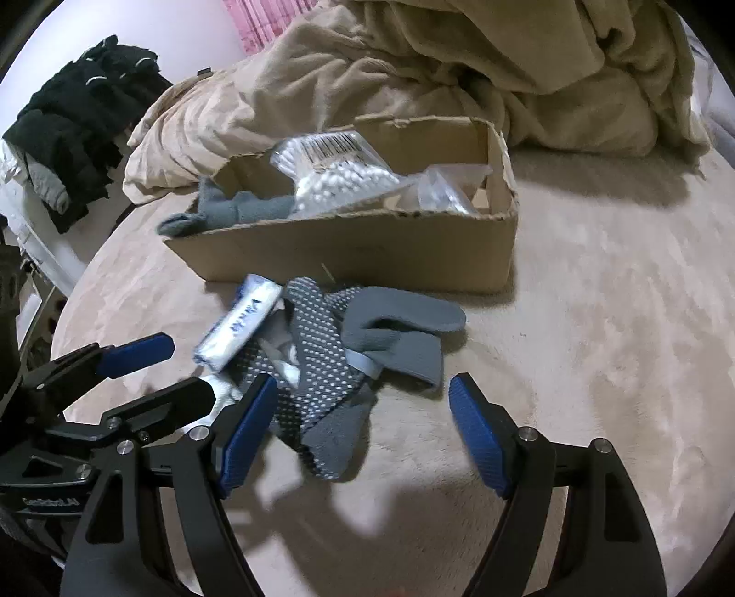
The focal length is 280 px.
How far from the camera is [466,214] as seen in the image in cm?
11.6

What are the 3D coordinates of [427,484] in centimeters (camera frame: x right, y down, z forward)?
(3.0, 8.6, 11.0)

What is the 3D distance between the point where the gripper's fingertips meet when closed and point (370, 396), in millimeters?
13

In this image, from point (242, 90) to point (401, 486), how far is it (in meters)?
0.429

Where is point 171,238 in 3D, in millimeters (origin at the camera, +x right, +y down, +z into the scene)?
(-152, -50, 183)

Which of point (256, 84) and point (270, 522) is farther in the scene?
point (256, 84)

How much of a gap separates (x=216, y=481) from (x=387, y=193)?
6.43 inches

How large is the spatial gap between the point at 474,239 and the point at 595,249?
0.126m

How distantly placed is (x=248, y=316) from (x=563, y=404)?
163mm

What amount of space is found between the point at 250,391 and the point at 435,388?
91 mm

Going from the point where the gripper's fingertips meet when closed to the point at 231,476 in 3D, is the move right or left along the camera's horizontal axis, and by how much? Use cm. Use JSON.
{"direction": "left", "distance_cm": 3.8}

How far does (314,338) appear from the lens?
135mm

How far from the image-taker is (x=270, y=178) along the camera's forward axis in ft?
0.861

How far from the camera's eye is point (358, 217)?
0.130 m

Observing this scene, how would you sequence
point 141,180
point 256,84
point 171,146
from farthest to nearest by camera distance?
point 141,180
point 171,146
point 256,84

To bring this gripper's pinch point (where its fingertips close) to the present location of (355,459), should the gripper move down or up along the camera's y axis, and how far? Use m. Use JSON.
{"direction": "down", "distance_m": 0.043}

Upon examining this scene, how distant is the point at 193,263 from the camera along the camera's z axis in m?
0.213

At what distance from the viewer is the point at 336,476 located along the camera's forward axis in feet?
0.366

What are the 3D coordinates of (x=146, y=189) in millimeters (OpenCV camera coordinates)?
(-570, -295, 541)

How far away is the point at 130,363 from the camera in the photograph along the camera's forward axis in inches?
5.29

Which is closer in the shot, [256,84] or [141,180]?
[256,84]

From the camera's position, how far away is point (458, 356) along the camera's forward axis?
0.147 m

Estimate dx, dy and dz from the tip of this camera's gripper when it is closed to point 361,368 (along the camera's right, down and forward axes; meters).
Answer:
(-0.002, -0.005, 0.002)

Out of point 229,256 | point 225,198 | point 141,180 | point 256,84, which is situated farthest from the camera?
point 141,180

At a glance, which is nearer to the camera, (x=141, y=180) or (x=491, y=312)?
(x=491, y=312)

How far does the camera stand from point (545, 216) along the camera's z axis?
18.9cm

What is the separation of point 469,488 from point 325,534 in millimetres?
74
